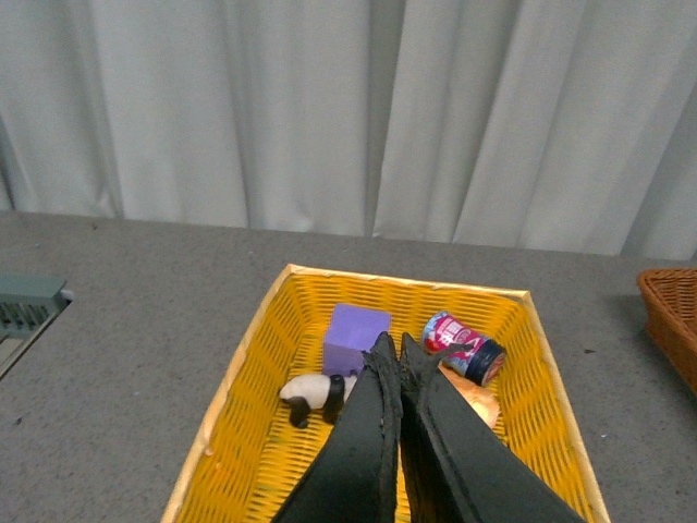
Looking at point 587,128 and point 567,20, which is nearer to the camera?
point 567,20

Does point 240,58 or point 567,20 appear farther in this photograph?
point 240,58

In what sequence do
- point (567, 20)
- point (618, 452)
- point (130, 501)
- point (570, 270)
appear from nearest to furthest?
point (130, 501) → point (618, 452) → point (567, 20) → point (570, 270)

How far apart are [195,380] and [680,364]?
1.739ft

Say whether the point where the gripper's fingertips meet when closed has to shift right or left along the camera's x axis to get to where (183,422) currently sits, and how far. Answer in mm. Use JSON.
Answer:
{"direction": "left", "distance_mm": 168}

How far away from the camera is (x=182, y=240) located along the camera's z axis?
66.6 centimetres

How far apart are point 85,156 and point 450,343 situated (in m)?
0.600

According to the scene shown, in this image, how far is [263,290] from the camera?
0.576 metres

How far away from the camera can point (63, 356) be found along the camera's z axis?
0.473m

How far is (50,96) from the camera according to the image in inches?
23.46

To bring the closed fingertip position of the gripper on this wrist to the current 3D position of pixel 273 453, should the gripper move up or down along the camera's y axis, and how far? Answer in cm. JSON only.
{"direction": "down", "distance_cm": 14.5}

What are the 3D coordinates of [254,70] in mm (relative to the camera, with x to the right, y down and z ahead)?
(-123, -259, 565)

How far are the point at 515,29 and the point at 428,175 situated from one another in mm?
206

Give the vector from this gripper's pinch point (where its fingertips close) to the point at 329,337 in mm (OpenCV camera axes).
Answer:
(-28, 47, 312)

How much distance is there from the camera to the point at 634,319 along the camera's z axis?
0.563 metres

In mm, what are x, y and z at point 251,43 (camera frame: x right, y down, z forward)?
(-123, -286, 547)

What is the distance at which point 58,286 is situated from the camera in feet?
1.842

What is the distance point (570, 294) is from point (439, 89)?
1.085ft

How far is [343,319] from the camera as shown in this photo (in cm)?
43.4

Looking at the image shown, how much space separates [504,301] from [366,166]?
27.4cm

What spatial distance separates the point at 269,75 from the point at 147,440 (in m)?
0.450

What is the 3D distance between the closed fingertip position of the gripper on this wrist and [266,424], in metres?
0.334

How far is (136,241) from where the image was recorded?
25.90 inches

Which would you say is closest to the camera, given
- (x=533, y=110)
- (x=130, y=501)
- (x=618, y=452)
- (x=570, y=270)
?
(x=130, y=501)

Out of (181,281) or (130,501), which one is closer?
(130,501)

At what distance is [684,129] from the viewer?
1.911 ft

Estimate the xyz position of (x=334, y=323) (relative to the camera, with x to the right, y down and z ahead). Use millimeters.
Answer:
(-13, 54, 429)
